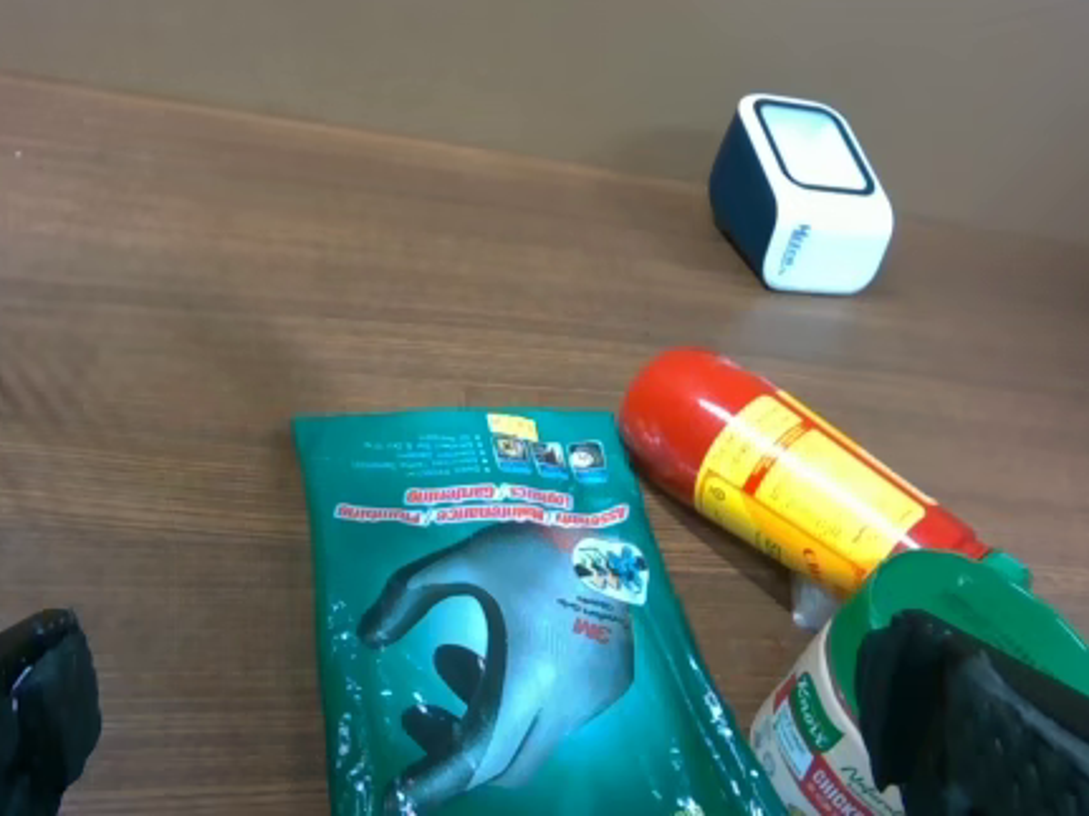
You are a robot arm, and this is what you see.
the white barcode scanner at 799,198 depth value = 50.6 cm
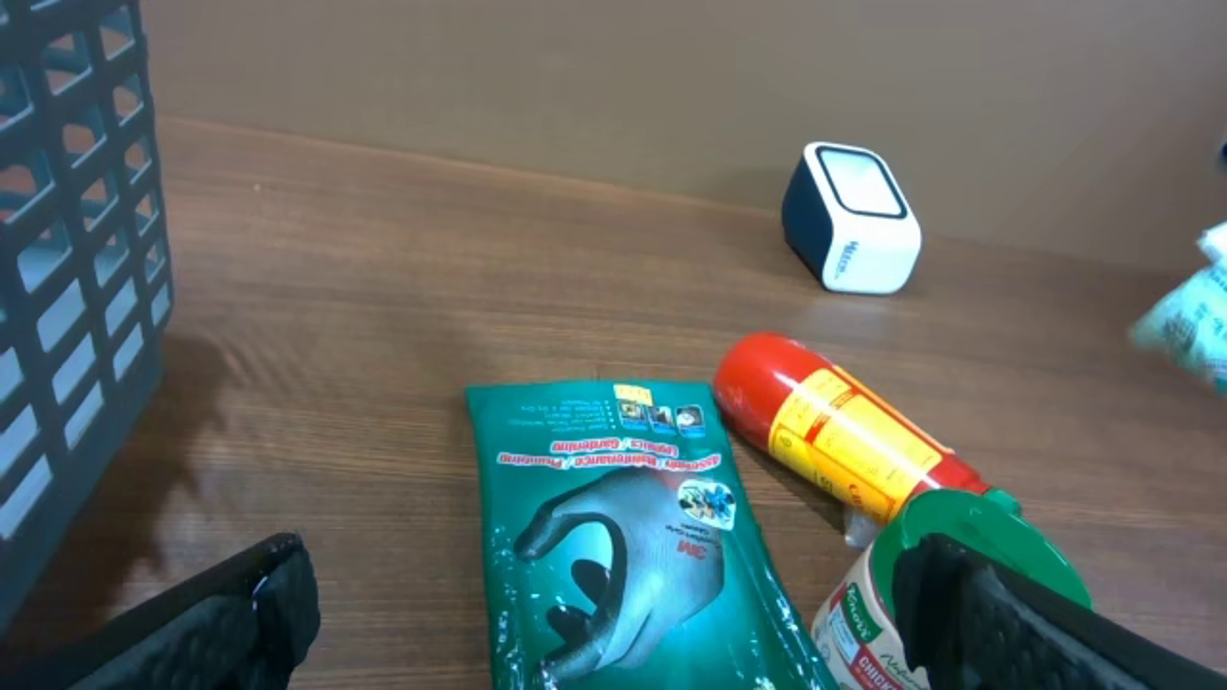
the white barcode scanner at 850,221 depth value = 50.6 cm
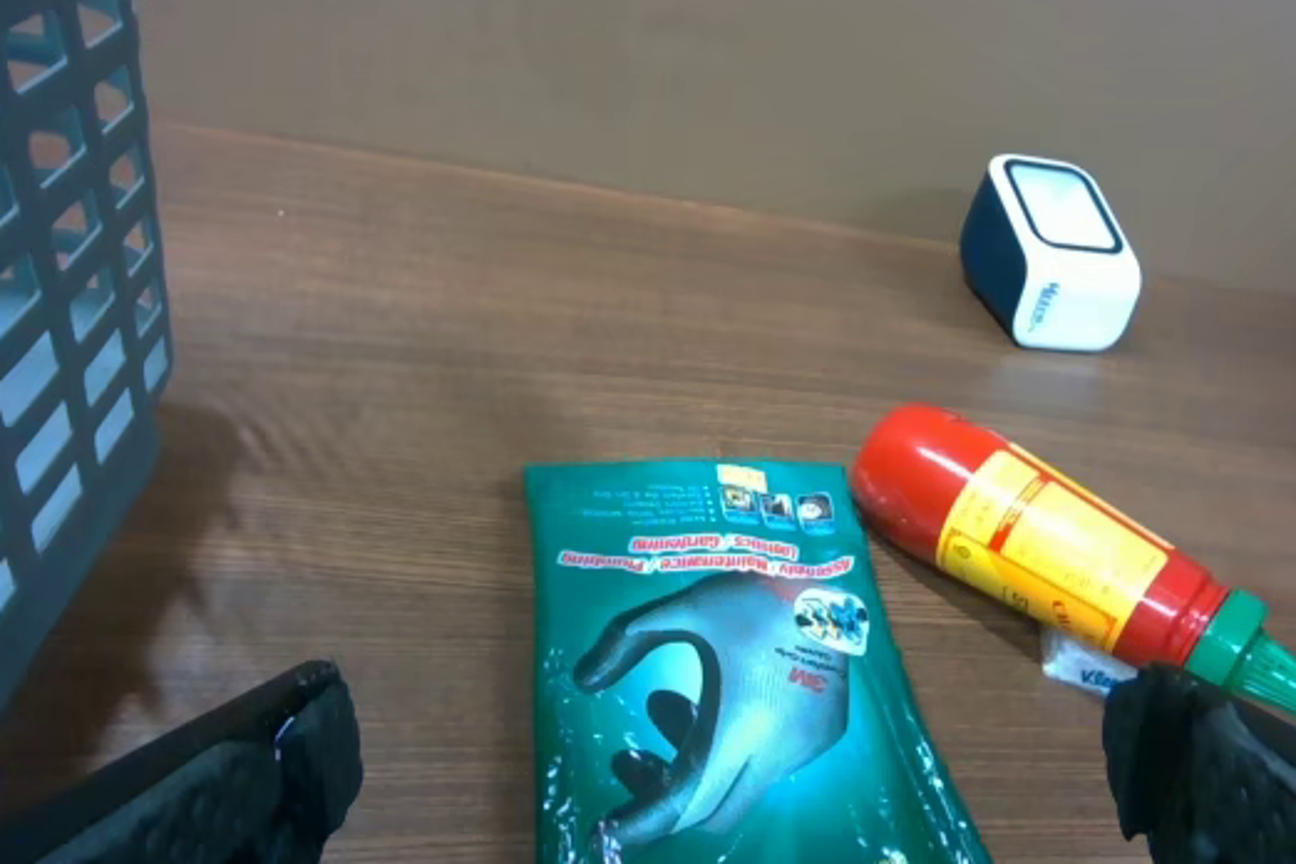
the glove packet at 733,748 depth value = 24.4 cm
